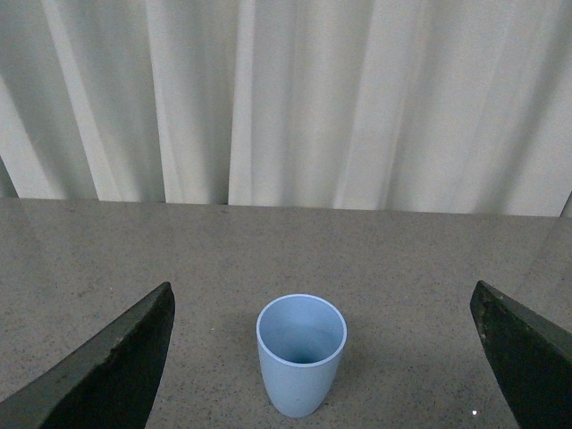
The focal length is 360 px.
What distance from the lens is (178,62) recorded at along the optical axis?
55.6 cm

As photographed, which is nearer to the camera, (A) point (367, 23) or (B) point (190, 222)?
(A) point (367, 23)

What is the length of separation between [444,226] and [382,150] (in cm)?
18.2

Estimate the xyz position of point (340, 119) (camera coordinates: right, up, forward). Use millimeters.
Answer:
(95, 175, 620)

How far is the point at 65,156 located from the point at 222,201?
31.3 cm

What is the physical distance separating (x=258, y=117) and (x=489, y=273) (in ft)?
1.452

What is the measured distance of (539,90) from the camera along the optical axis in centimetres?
57.5

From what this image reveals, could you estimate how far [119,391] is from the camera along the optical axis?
0.237 ft

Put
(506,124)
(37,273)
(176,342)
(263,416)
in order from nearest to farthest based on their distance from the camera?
1. (263,416)
2. (176,342)
3. (37,273)
4. (506,124)

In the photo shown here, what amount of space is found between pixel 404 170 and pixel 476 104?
15.9 cm

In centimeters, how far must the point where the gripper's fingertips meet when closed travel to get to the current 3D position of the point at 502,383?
5.1

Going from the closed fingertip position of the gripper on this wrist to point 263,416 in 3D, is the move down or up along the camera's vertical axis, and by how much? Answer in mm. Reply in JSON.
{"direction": "down", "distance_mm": 169}

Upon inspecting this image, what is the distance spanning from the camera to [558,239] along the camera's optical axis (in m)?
0.624

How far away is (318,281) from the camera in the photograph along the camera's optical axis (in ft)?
1.681

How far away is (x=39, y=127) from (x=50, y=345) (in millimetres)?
425

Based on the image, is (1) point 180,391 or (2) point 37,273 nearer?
(1) point 180,391

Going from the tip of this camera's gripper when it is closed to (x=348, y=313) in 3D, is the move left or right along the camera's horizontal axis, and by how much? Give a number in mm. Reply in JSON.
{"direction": "right", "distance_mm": 72}

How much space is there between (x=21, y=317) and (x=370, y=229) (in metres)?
0.532

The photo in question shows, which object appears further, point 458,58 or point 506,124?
point 506,124

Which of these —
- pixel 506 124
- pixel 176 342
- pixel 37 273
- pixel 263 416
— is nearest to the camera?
pixel 263 416

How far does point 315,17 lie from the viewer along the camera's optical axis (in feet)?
1.761

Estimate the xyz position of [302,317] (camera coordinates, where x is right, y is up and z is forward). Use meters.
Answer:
(0.017, -0.096, 0.350)

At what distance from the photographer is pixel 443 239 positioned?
614 mm

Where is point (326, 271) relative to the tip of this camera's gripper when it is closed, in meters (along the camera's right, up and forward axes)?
(0.053, -0.056, 0.433)

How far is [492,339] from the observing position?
9.0 cm

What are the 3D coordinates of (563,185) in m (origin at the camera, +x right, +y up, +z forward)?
(0.512, 0.063, 0.651)

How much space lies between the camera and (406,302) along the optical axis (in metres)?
0.478
